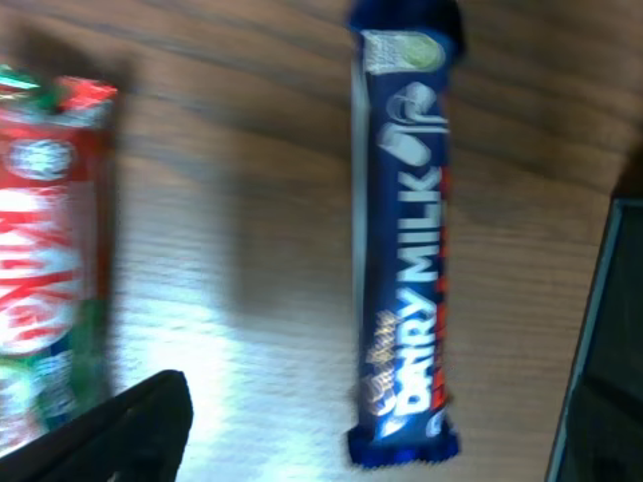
If detections are sorted by top-left-origin y in ascending order, which comes first, the blue packet @ column 406, row 31 or the KitKat bar @ column 26, row 134? The blue packet
In a left-right flipped copy of this image, is the gripper to the left or right of the KitKat bar @ column 26, row 134? Left
From the middle of the image, which direction, left or right, should a sideways sweep go so that it meets the KitKat bar @ column 26, row 134 on its way to the border? Left
